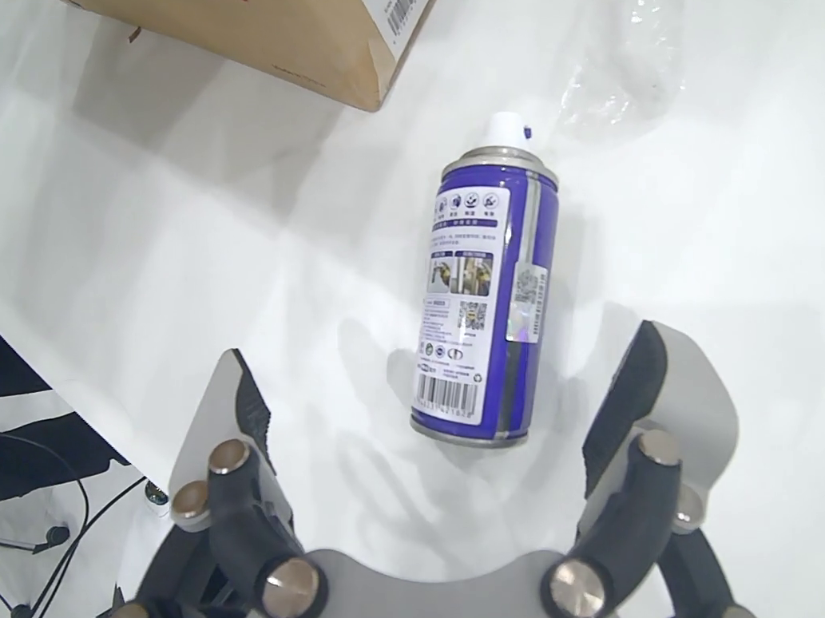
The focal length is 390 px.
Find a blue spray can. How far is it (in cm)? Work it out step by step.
Position in the image: (483, 305)
Edges: (428, 278), (548, 293)
Size in pixels = sqrt((548 - 428)**2 + (293 - 278)**2) = 121 px
Actual size ~ 4.4 cm
Distance = focal length * actual size / size in pixels = 390 * 4.4 / 121 = 14.2 cm
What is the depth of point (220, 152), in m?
0.210
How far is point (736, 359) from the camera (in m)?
0.143
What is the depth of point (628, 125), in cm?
15.4
